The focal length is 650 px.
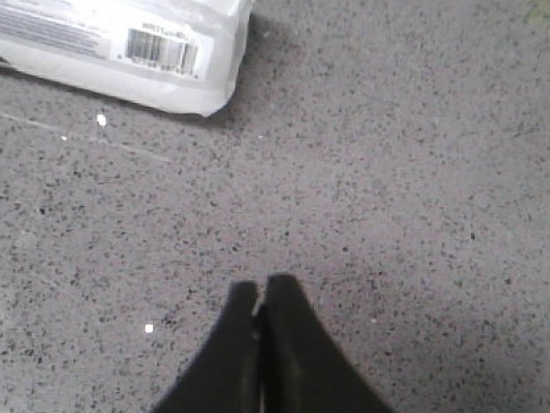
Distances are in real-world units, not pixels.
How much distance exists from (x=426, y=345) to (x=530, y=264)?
7.1 cm

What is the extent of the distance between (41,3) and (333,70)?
0.159 m

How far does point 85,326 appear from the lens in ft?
1.009

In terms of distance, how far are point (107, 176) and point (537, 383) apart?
0.764ft

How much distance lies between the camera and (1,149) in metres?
0.327

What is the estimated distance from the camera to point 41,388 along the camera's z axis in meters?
0.298

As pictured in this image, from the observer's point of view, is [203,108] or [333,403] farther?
[203,108]

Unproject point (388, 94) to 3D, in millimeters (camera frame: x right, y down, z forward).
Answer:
(64, -63, 361)

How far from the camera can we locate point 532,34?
383 millimetres

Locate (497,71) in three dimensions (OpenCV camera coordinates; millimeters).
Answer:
(129, -78, 373)

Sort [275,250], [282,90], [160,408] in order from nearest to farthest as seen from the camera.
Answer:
[160,408]
[275,250]
[282,90]

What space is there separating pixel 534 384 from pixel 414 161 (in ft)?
0.400

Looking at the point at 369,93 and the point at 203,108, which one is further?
the point at 369,93

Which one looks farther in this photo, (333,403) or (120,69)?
(120,69)

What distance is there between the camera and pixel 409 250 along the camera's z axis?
336 mm

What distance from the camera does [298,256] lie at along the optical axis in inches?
12.93

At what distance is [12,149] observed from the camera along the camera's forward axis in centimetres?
32.7

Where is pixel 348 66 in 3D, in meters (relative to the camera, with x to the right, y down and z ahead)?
(0.042, -0.079, 0.363)

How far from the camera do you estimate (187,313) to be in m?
0.314

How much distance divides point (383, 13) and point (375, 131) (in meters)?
0.076

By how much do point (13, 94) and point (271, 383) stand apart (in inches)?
11.25

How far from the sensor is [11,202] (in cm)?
32.0

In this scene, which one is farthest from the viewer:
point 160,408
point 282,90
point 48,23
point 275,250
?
point 282,90
